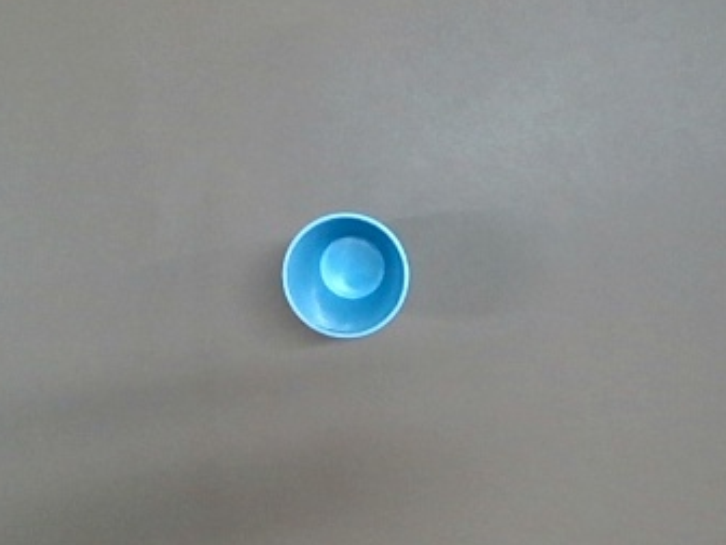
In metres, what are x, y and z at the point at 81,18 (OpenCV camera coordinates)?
(-0.205, -0.185, 0.624)

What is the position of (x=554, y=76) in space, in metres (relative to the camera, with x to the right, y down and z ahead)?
(0.141, -0.144, 0.612)

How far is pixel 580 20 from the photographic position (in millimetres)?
608

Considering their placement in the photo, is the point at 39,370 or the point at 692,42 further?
the point at 39,370

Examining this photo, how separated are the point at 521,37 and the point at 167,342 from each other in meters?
0.35

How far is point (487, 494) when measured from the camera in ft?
2.09

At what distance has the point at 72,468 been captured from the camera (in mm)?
649

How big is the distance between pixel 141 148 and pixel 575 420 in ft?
1.26

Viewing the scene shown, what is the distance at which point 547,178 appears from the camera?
617mm

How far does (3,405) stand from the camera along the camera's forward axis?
0.65 metres

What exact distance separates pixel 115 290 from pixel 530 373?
319 millimetres

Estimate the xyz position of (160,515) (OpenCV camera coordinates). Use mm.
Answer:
(-155, 188, 649)

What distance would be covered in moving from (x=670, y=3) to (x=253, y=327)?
0.39m

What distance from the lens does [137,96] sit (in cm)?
62.7

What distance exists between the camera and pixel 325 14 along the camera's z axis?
61.6 cm

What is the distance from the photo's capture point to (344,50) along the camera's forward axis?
2.026ft

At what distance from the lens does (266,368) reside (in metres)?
0.64

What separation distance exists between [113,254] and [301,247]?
0.15 m

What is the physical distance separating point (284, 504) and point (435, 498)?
0.12 m
